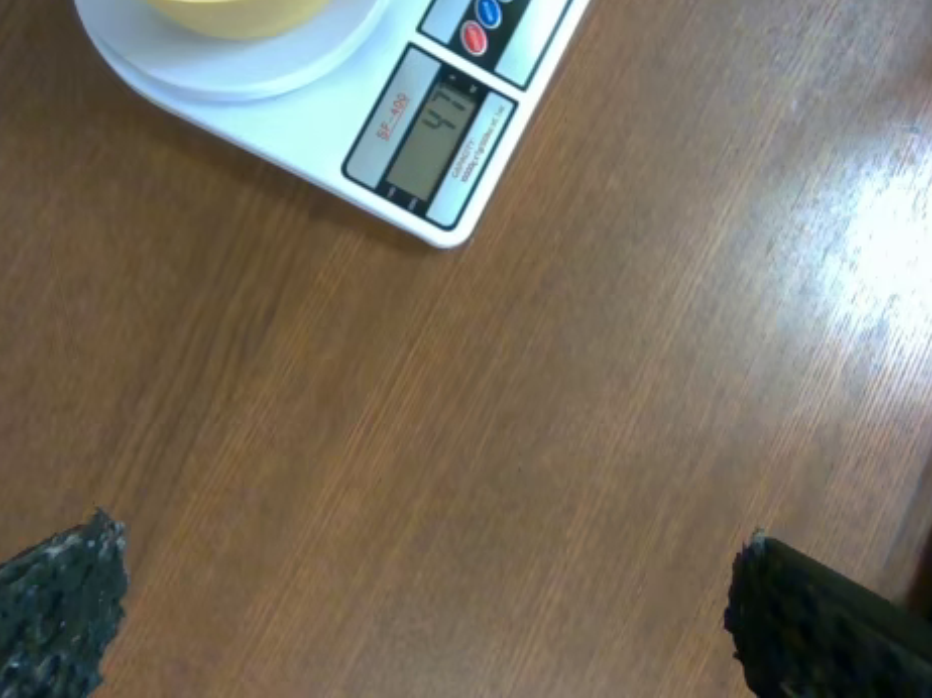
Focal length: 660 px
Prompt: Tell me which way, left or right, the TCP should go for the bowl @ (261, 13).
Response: left

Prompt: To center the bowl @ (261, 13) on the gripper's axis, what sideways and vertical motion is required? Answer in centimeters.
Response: left 6.5cm, up 7.3cm

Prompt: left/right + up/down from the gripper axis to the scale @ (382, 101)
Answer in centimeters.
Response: left 2.4cm, up 3.8cm

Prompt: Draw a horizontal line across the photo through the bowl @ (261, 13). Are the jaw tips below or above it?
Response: below

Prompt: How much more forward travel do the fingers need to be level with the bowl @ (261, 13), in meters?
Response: around 0.196m

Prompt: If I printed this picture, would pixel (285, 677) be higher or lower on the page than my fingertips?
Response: lower

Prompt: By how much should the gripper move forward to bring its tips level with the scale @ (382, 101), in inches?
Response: around 9.1in

